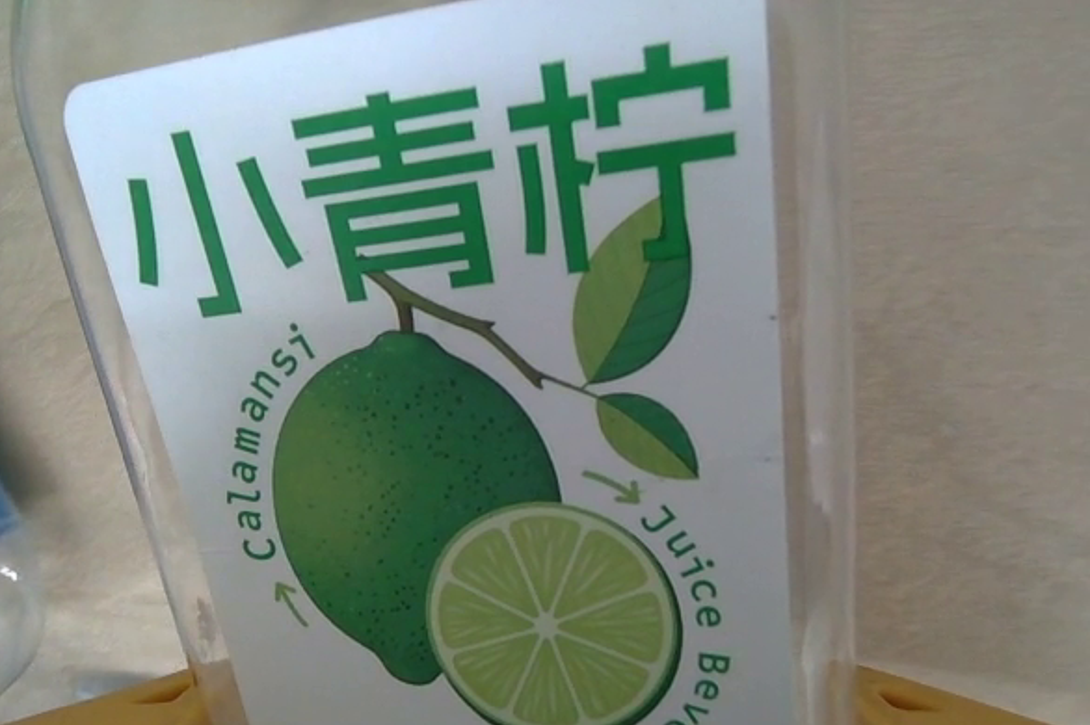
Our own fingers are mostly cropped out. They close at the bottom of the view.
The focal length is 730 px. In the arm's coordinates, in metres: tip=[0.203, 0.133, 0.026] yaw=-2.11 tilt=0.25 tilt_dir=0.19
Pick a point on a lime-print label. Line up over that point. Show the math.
Lime-print label: at (441, 257)
Going straight down, the gripper lands at: (540, 698)
Offset right in the image: about -0.003 m
Offset up in the image: about 0.056 m
Image right, in the arm's axes = (cos(yaw), sin(yaw)) = (cos(-2.11), sin(-2.11)) = (-0.513, -0.858)
Image up, in the arm's axes = (-sin(yaw), cos(yaw)) = (0.858, -0.513)
Move = offset right * image right + offset up * image up = -0.003 * (-0.513, -0.858) + 0.056 * (0.858, -0.513) = (0.050, -0.026) m
Target = tip + move = (0.203, 0.133) + (0.050, -0.026) = (0.253, 0.107) m
Length of the move = sqrt(0.050^2 + (-0.026)^2) = 0.056 m
Lined up before moving (within 0.02 m)? 0.056 >= 0.02, so no
